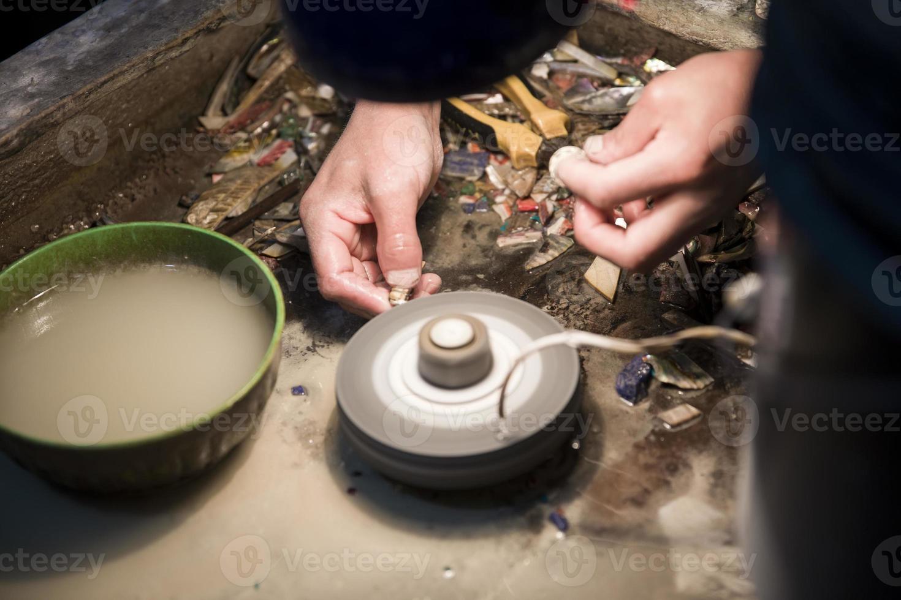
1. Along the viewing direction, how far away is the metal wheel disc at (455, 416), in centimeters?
Approximately 77.6 centimeters.
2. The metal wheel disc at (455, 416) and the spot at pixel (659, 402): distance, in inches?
Approximately 6.3 inches.
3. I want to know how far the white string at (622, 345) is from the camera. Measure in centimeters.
Approximately 73.8 centimeters.
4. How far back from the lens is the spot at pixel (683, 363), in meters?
Approximately 0.855 meters.
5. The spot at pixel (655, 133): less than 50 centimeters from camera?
No.
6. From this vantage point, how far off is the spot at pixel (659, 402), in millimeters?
Approximately 839 millimeters.
